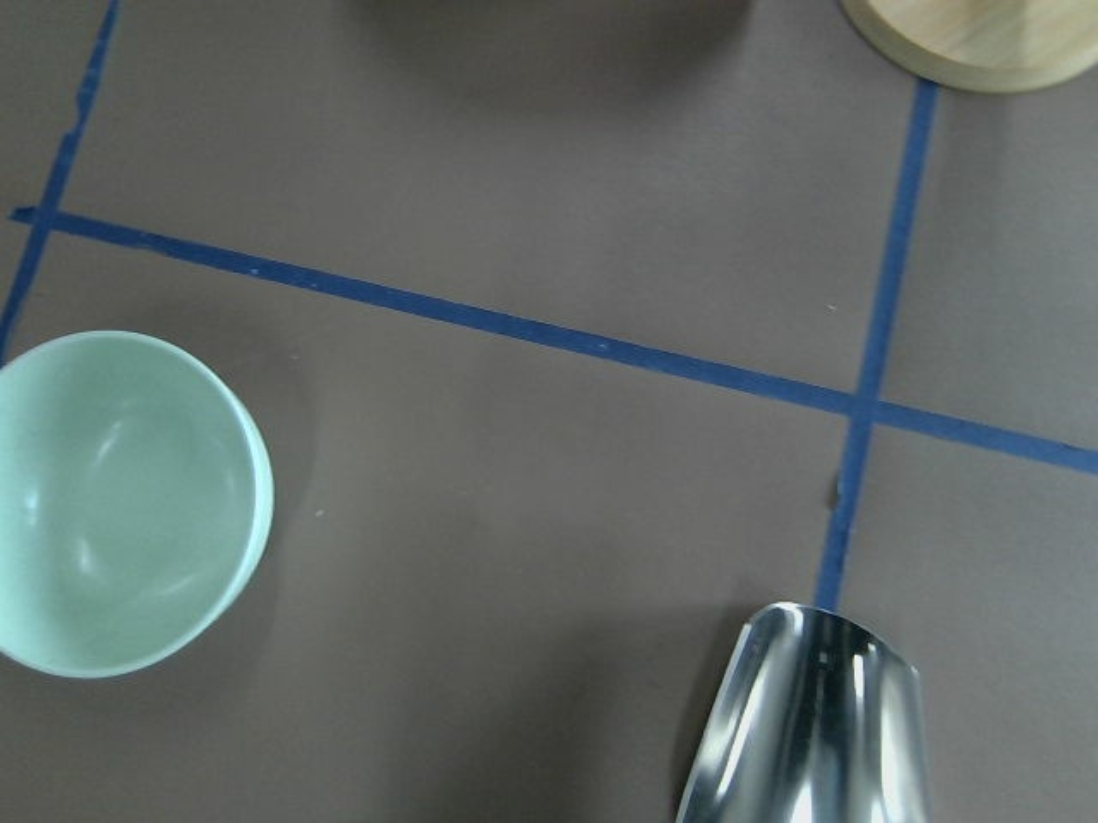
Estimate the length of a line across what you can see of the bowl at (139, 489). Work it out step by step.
True size ≈ 13.5 cm
Edges: (136, 333), (136, 669)
Size in pixels = 669 − 333 = 336 px
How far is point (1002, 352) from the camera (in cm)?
35.1
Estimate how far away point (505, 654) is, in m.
0.35
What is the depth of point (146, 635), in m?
0.33
